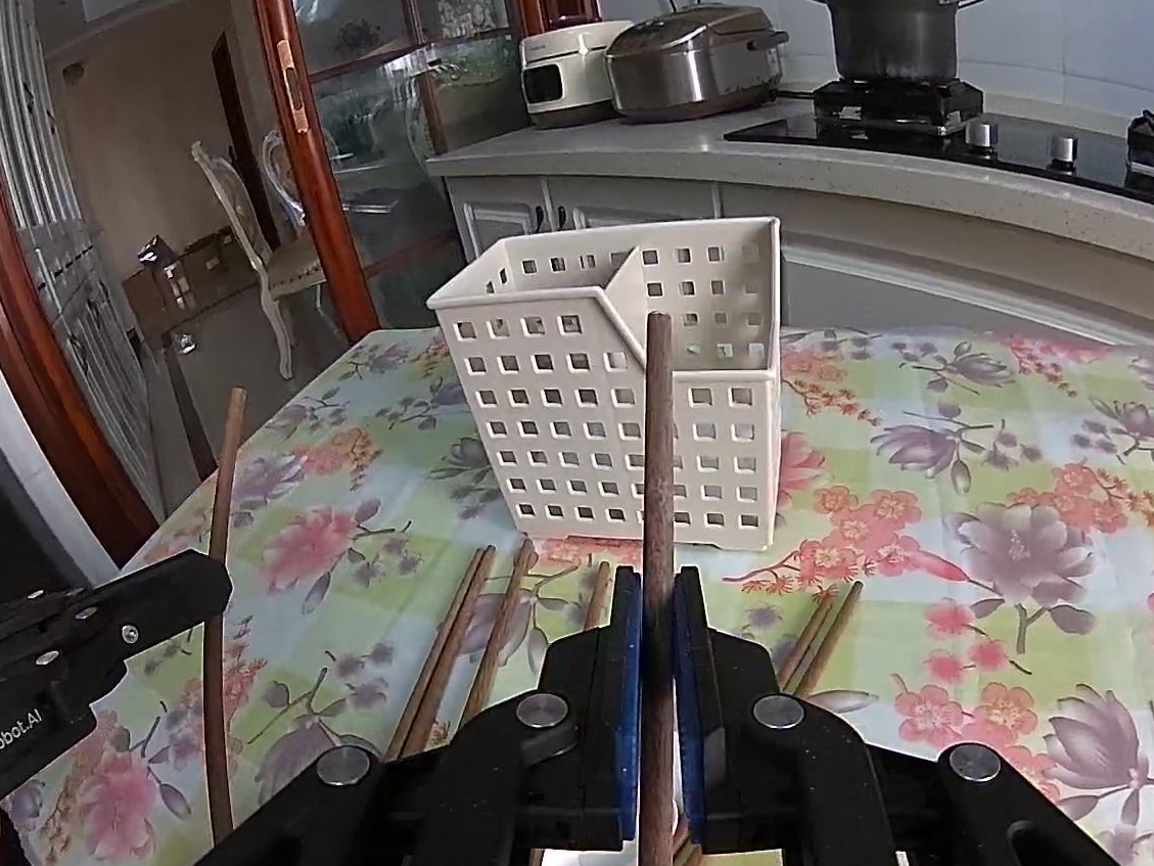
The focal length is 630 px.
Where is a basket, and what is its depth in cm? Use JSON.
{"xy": [544, 319], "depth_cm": 25.8}
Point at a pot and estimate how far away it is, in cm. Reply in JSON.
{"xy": [890, 24], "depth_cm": 68.3}
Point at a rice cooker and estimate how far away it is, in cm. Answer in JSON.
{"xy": [567, 79], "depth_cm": 115.2}
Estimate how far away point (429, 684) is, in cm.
27.0
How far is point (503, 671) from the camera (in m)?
0.276
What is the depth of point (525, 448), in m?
0.307
